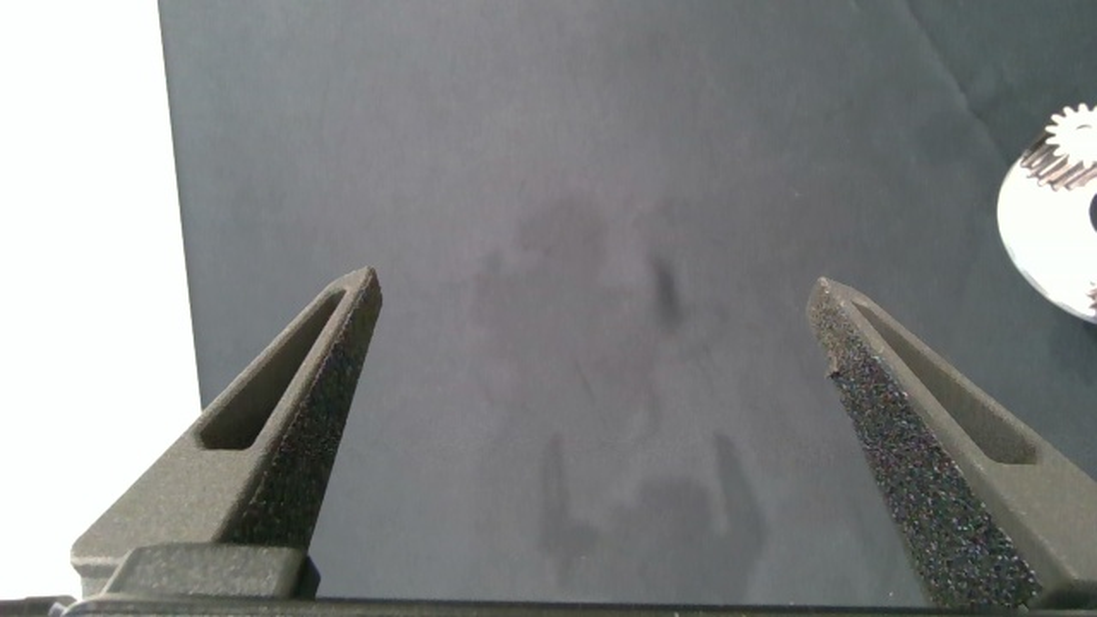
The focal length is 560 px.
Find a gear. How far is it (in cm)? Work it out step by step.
Pixel: (1060, 156)
Edge pixels: (1058, 115), (1058, 189)
Apparent size = 189 - 115 = 74 px
Actual size ≈ 4.5 cm
Depth = focal length · actual size / apparent size = 560 · 4.5 / 74 = 34.1 cm
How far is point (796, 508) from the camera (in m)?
0.327
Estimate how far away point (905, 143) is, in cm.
37.6
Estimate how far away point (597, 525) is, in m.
0.344
